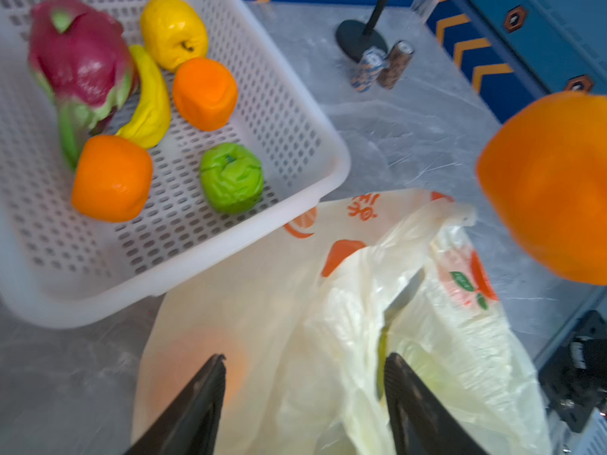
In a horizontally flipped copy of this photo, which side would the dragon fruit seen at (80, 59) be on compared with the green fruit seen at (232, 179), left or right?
right
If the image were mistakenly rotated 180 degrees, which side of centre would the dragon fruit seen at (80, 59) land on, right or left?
right
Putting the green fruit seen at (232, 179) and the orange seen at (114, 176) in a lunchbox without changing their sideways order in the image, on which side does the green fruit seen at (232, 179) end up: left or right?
right
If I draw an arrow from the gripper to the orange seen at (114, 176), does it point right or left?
left
